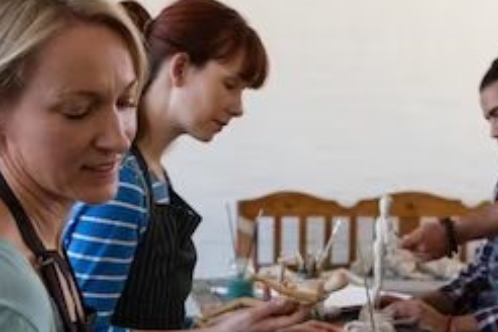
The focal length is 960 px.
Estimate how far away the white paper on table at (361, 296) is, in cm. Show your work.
Opposite edges: (327, 296), (410, 296)
Actual size ≈ 22.1 cm
Size in pixels = 410 - 327 = 83 px
Depth = focal length * actual size / size in pixels = 960 * 22.1 / 83 = 255.6 cm
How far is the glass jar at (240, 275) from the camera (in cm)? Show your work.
Opposite edges: (240, 257), (240, 297)
Actual size ≈ 10.7 cm
Size in pixels = 297 - 257 = 40 px
Depth = focal length * actual size / size in pixels = 960 * 10.7 / 40 = 256.8 cm
